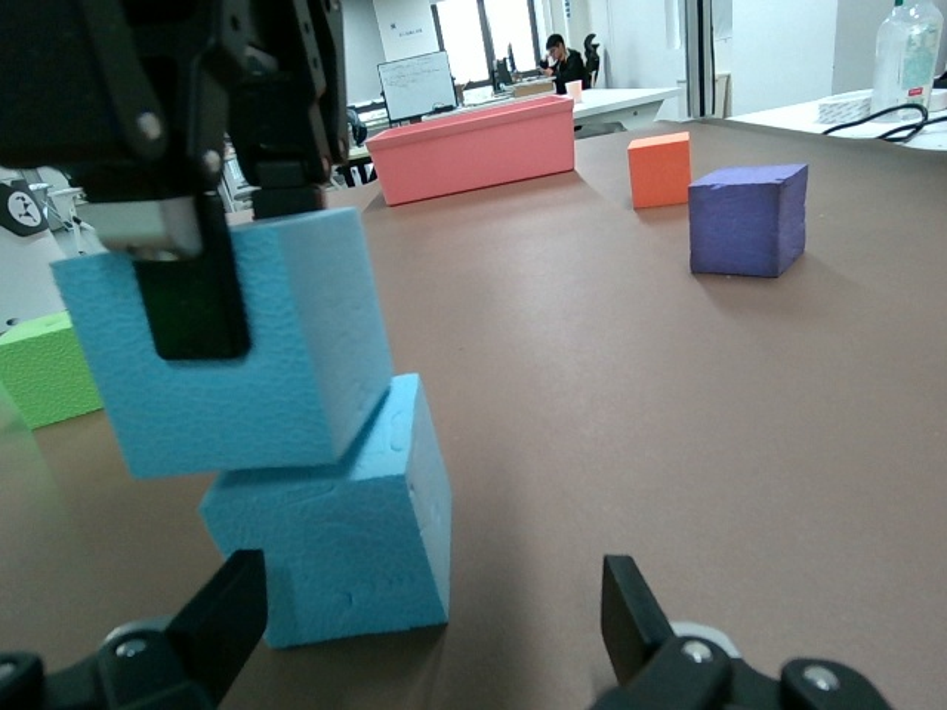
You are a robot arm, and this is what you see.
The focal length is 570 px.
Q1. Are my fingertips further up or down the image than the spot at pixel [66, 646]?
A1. Up

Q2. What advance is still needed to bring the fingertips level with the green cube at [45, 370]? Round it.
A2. About 8 in

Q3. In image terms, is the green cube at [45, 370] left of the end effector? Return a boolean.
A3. True

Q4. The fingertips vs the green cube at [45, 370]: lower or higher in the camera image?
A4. Lower

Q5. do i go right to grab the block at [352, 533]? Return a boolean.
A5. False

